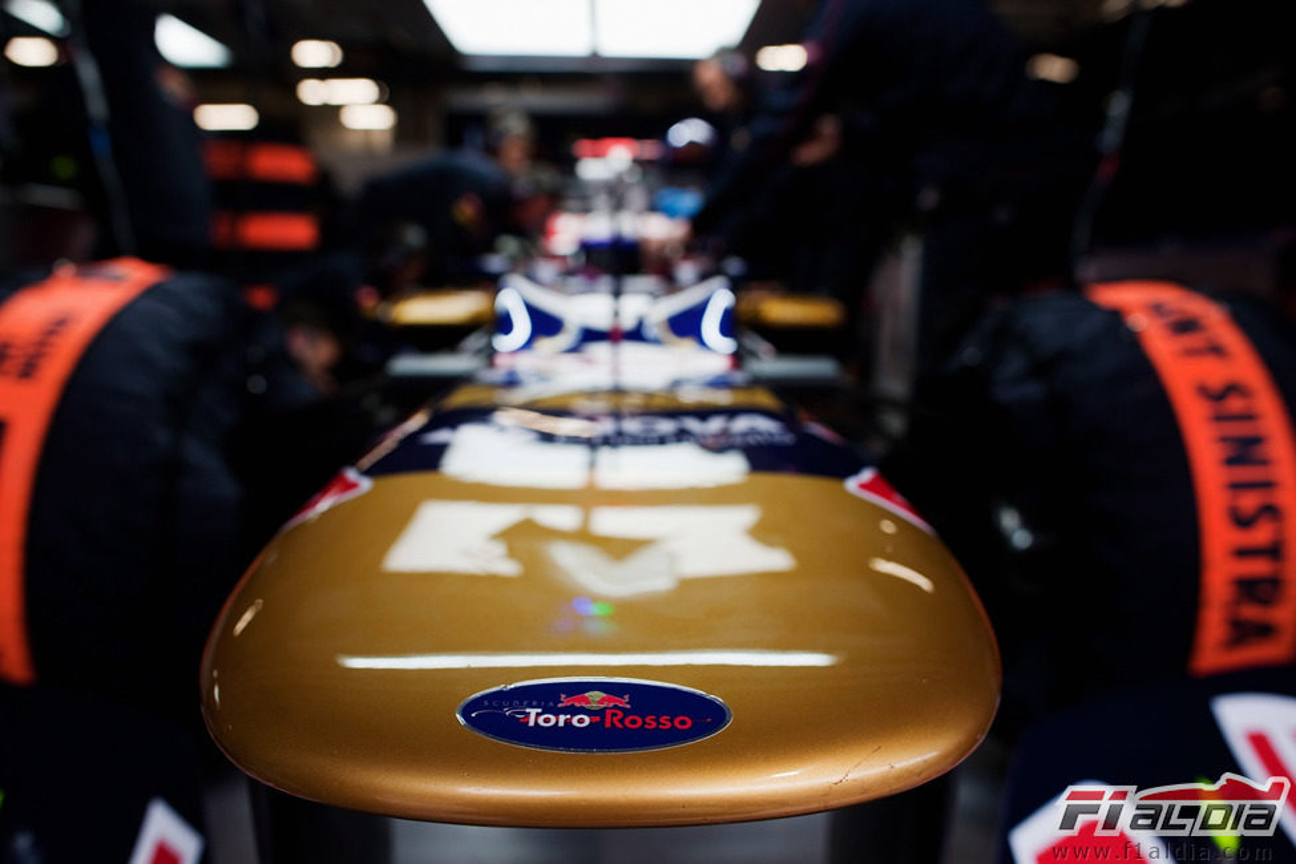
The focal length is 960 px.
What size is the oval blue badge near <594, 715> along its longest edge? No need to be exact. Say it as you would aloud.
Twelve centimetres.

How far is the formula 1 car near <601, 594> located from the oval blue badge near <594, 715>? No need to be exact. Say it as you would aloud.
Six centimetres.

